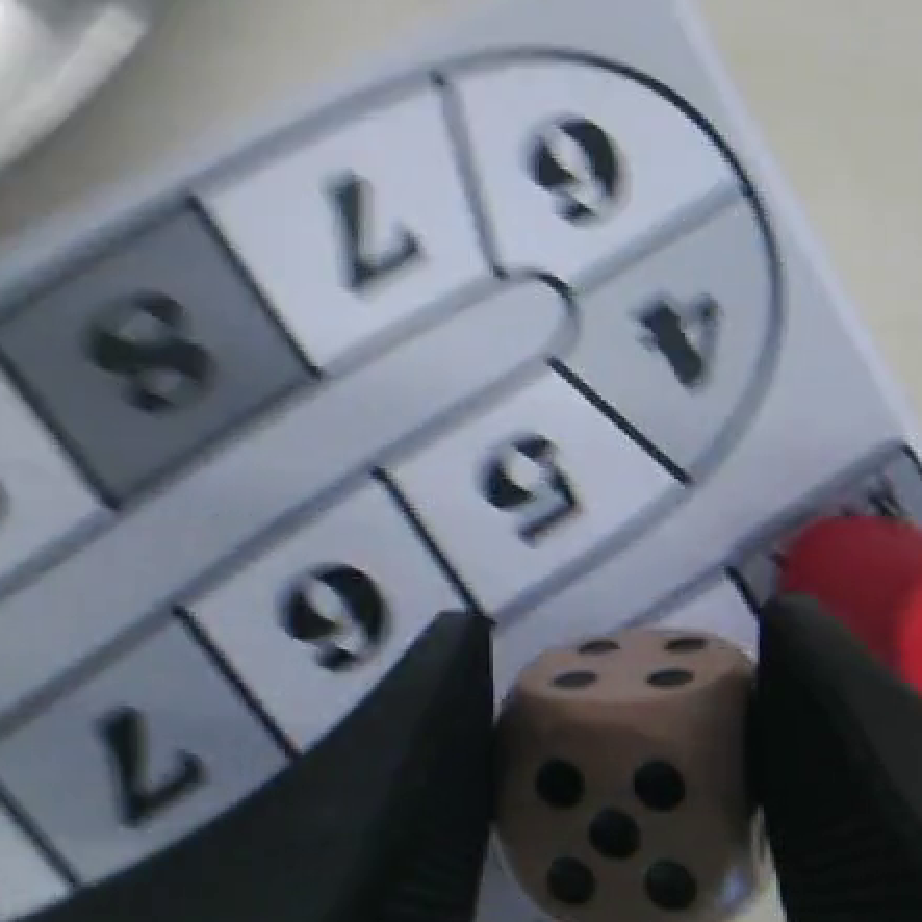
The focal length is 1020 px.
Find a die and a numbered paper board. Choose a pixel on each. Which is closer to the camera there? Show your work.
Die: pixel (629, 821), depth ≈ 11.2 cm
Numbered paper board: pixel (494, 338), depth ≈ 22.1 cm
Depths: 11.2 < 22.1
Closer to the camera: die
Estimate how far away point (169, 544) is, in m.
0.207
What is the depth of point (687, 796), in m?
0.110
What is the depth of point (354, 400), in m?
0.215
